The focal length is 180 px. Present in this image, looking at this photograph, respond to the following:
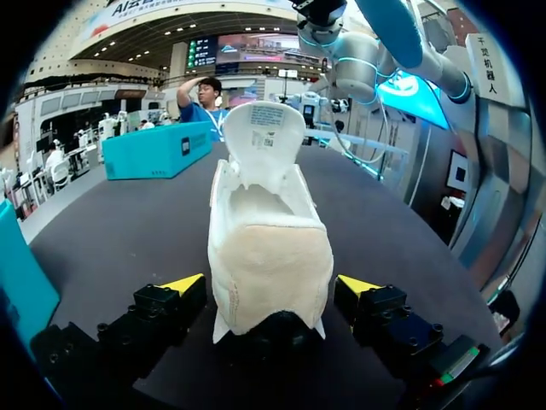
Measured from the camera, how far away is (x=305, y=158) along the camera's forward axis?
0.700 meters

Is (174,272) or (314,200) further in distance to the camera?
(314,200)

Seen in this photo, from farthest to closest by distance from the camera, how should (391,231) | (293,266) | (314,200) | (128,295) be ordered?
(314,200) > (391,231) > (128,295) > (293,266)

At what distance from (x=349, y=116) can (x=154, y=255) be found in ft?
17.952

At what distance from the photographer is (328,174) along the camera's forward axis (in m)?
0.536

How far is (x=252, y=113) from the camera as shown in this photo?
0.151 m

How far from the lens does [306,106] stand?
8.704ft

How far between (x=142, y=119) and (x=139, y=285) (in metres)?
6.914

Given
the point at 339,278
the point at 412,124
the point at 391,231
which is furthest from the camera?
the point at 412,124

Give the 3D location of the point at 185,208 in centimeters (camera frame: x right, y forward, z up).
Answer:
(-15.7, 30.5, 0.1)

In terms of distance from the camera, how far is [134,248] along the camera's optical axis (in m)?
0.199

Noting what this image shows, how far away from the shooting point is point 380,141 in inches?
127.96

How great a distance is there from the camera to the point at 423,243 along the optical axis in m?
0.244

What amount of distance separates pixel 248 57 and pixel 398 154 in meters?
6.296

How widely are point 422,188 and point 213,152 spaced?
1.932 m

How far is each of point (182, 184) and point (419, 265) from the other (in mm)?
510

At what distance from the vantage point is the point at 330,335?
0.129m

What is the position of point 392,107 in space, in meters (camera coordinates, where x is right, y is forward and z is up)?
(1.024, 1.080, 0.860)

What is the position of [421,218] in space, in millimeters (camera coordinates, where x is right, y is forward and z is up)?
(366, 328, -21)

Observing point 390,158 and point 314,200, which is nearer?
point 314,200

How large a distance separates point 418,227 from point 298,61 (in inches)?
287.72

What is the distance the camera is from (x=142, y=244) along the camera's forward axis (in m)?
0.209

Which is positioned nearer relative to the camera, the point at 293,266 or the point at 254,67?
the point at 293,266
